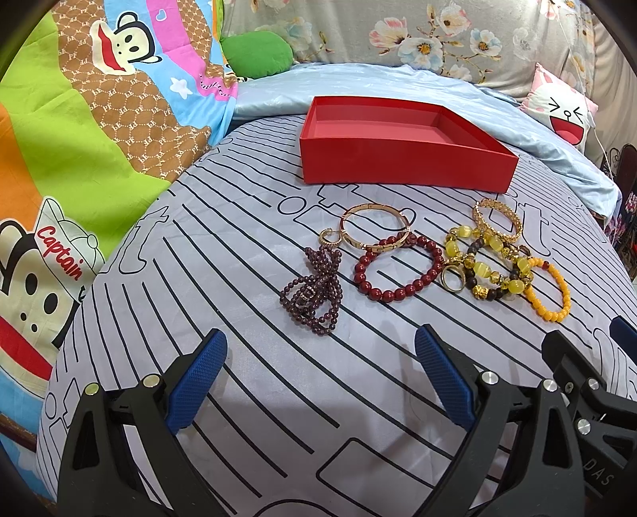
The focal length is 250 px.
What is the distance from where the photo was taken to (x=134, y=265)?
17.5cm

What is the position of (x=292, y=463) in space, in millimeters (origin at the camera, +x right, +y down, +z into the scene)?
(-12, 98, 86)

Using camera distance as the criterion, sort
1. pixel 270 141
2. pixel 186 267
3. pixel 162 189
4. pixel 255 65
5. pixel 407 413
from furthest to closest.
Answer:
pixel 255 65
pixel 270 141
pixel 162 189
pixel 186 267
pixel 407 413

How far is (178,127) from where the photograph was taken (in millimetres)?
352

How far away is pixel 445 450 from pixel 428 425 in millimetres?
19

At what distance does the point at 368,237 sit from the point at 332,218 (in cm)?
3.6

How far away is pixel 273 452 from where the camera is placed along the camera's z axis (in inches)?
3.56

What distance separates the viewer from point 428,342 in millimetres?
96

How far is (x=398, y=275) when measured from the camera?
161 millimetres

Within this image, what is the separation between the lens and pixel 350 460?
0.086 m

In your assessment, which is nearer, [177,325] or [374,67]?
[177,325]

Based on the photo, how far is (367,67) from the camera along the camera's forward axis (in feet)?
2.686

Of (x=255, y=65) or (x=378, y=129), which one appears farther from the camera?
(x=255, y=65)

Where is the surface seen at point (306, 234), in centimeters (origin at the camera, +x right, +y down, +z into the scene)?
(-1.0, -1.9, 19.1)

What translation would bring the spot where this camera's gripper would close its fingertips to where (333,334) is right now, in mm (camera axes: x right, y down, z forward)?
(8, 8, 5)

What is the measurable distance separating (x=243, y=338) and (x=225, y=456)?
0.071 meters

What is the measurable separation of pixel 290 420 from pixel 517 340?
0.151m

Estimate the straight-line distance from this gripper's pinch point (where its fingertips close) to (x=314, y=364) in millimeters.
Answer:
23

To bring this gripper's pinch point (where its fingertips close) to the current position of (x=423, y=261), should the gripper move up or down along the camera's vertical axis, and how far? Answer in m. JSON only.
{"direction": "up", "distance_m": 0.033}

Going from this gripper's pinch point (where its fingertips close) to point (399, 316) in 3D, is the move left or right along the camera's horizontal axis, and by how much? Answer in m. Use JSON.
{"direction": "right", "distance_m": 0.050}

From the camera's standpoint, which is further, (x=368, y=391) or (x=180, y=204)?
(x=180, y=204)

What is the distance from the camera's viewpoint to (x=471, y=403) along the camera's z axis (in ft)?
0.188

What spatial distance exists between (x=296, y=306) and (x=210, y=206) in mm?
151

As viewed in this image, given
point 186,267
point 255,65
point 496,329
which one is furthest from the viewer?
point 255,65

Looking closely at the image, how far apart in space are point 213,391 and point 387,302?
116 millimetres

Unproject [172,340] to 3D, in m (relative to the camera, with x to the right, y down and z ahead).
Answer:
(-0.094, 0.053, 0.132)

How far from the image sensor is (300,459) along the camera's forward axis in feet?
0.289
